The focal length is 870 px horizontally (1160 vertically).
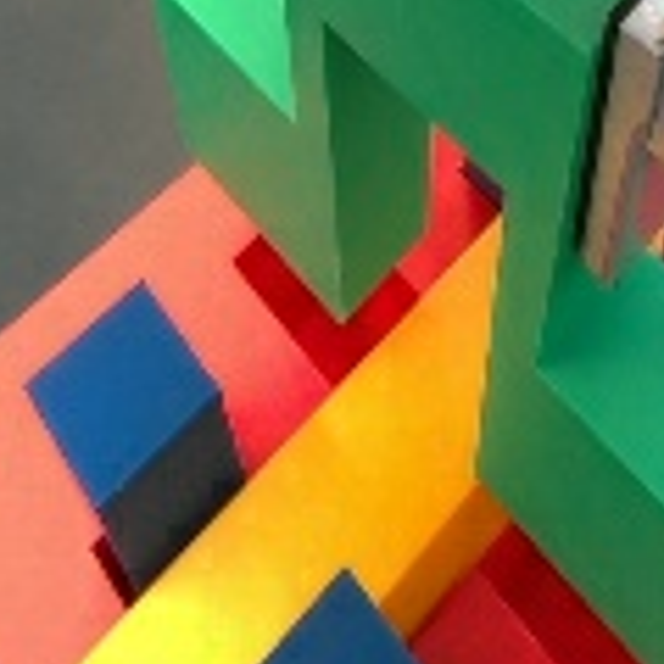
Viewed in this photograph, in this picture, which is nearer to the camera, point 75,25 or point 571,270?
point 571,270

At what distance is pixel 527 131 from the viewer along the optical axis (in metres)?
0.118

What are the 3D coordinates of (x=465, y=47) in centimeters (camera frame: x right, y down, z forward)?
(1.9, -3.0, 12.0)

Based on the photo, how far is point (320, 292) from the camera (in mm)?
205

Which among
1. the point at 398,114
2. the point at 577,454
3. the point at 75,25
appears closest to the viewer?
the point at 577,454

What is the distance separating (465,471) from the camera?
198 millimetres

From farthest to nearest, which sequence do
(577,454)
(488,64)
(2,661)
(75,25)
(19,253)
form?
(75,25), (19,253), (2,661), (577,454), (488,64)

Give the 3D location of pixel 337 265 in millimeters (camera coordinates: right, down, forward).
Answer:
(1, -11, 190)

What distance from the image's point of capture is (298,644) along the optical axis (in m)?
0.157

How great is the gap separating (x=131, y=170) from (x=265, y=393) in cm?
14.5

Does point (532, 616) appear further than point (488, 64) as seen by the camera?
Yes

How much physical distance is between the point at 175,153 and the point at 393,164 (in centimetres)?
19.5

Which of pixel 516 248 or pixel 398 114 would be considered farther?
pixel 398 114

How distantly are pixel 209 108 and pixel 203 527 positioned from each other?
0.073 meters

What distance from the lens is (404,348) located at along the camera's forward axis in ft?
0.700

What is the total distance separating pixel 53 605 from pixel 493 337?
0.431 feet

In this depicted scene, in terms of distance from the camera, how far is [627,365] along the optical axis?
0.479 feet

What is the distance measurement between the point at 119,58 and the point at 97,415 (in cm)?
23.4

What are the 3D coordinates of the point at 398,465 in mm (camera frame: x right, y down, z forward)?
(16, 23, 201)

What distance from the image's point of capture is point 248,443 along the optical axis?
0.784ft

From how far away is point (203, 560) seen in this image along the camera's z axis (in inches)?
7.71

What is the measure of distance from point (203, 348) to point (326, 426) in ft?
0.198

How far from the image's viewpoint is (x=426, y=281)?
0.840 ft
